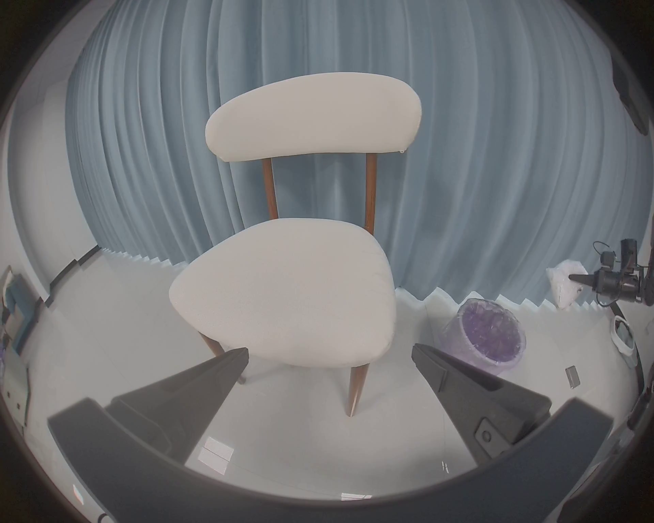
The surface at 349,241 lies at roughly 37.2 centimetres from the camera.
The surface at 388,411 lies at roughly 42.2 centimetres from the camera.
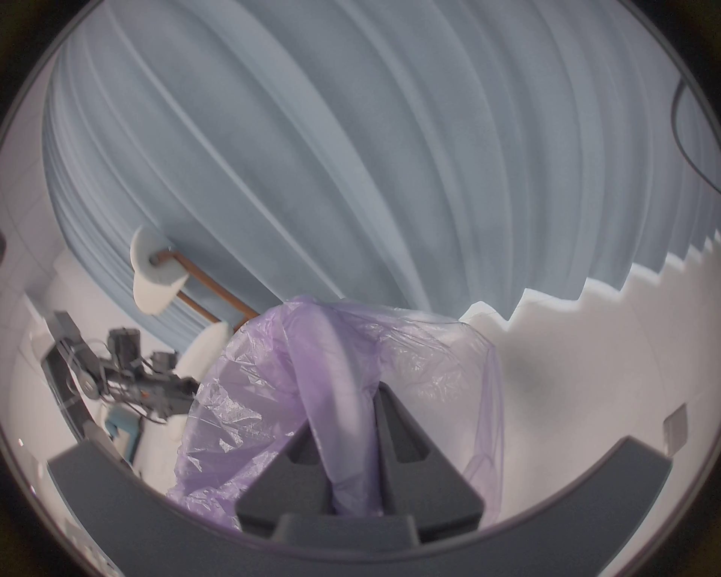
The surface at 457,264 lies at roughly 45.7 centimetres from the camera.
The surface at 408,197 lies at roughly 32.2 centimetres from the camera.
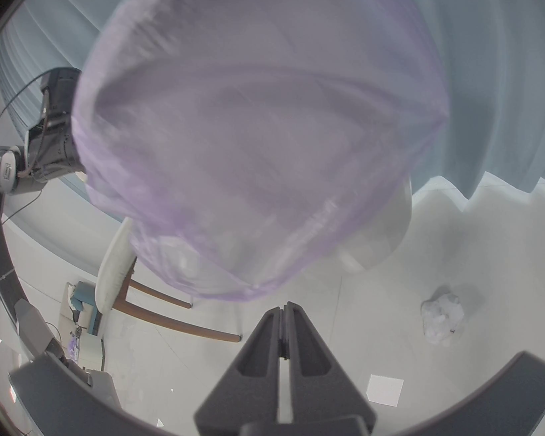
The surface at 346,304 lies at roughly 39.6 centimetres from the camera.
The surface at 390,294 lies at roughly 34.1 centimetres from the camera.
